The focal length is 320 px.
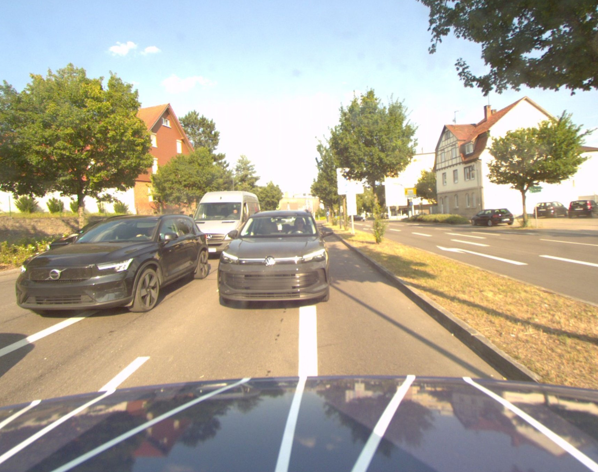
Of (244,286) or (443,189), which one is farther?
(443,189)

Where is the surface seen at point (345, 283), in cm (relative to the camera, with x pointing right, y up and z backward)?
(112, -110, -758)

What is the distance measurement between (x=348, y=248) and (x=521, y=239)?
9.30m

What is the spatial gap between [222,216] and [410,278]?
8.37 m

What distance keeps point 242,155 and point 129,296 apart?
49.4 meters

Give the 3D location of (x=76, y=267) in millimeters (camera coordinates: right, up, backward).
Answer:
(-3196, -439, -4684)

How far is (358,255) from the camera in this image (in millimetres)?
11372

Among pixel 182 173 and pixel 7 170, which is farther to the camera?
pixel 182 173

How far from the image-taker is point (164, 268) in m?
6.06

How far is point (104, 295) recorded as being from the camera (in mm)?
4607

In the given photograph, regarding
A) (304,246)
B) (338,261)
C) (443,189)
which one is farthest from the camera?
(443,189)

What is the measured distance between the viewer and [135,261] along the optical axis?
5251 mm

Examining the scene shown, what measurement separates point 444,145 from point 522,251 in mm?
32119

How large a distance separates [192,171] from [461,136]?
99.5 ft

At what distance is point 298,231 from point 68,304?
4.12 m

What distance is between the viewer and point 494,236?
18.1 m

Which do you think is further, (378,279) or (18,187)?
(18,187)

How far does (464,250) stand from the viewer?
12601 mm

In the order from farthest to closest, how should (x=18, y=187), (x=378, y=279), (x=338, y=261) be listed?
(x=18, y=187) → (x=338, y=261) → (x=378, y=279)

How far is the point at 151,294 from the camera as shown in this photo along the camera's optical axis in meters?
5.51

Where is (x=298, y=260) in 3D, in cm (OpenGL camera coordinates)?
(0, -36, -494)

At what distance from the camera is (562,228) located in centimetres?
2049

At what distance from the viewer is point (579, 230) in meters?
19.0
